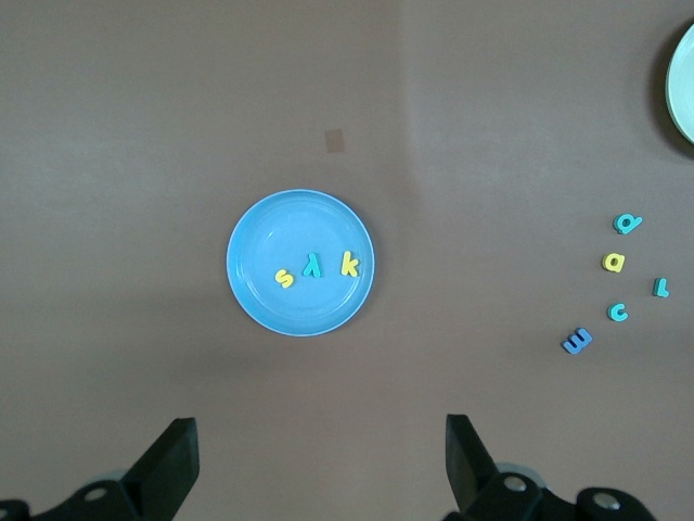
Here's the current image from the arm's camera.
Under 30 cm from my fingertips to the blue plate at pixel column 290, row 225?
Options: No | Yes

No

